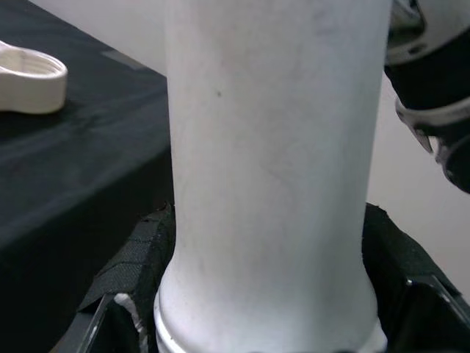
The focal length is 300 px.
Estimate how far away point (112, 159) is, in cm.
31.6
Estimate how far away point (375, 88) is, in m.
0.061
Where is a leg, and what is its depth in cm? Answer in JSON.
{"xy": [272, 184], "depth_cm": 5.3}
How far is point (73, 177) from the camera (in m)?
0.278
